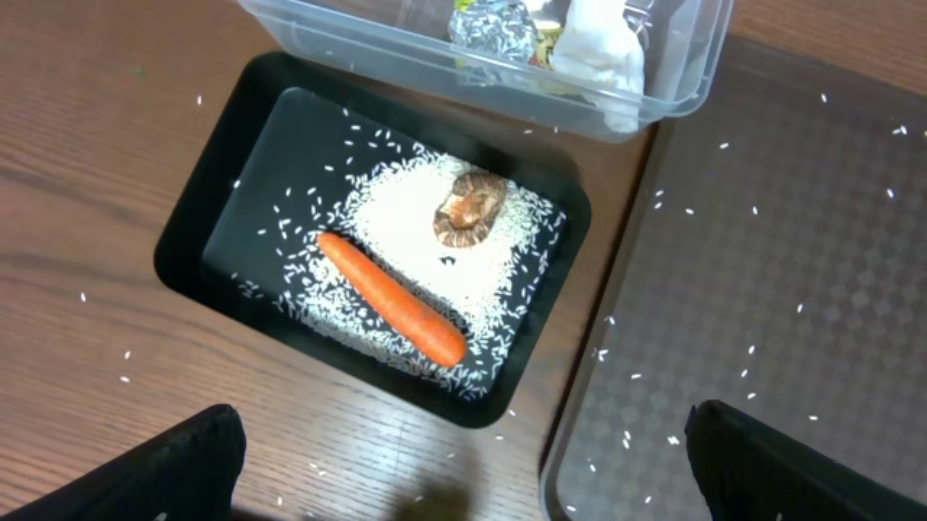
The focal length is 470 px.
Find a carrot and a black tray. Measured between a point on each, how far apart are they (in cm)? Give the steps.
Carrot: pixel (413, 319), depth ~ 33.7 cm
Black tray: pixel (278, 73), depth ~ 36.3 cm
Difference across the image ~ 21.6 cm
Depth difference = 36.3 - 33.7 = 2.6 cm
Distance = sqrt(difference across the image**2 + depth difference**2) = sqrt(21.6**2 + 2.6**2) = 21.8 cm
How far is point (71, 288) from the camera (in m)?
0.366
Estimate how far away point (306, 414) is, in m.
0.358
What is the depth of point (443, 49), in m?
0.277
